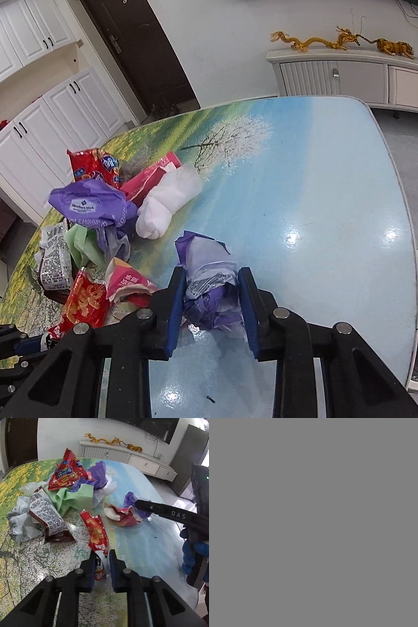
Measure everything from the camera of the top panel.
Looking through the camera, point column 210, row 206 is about 18.8 cm away.
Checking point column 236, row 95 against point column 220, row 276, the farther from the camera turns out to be point column 236, row 95.
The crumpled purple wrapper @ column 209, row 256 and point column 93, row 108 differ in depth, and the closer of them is the crumpled purple wrapper @ column 209, row 256.
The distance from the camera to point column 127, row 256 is 17.2 cm.
